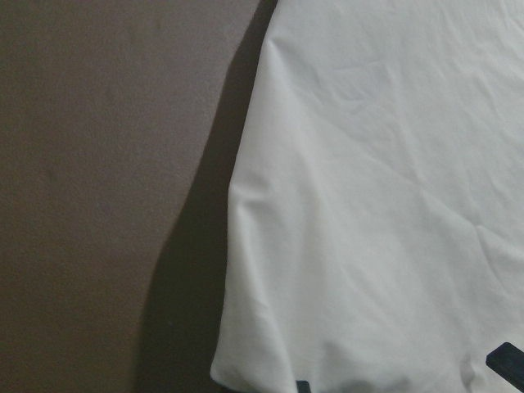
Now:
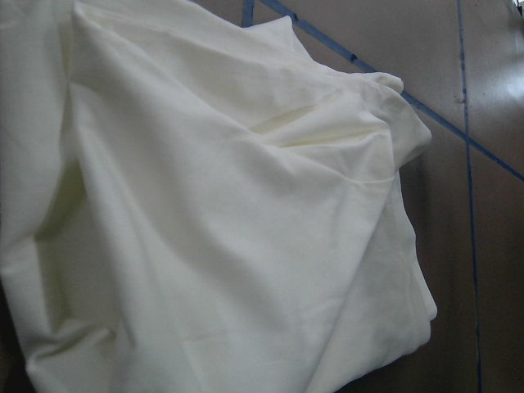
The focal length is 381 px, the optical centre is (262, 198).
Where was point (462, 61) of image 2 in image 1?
out of view
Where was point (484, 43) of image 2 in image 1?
out of view
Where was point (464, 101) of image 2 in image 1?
out of view
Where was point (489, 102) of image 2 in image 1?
out of view
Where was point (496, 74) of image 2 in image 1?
out of view
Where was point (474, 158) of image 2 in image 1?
out of view
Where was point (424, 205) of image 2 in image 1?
out of view
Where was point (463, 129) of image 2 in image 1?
out of view
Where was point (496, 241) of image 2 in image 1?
out of view
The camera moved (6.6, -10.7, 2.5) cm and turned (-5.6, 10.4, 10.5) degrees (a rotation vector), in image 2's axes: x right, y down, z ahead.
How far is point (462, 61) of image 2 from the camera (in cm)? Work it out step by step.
Same point in image 1: out of view, so can't triangulate
Depth ≈ 55.8 cm
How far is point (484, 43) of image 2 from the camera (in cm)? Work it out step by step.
Same point in image 1: out of view, so can't triangulate
Depth ≈ 63.8 cm
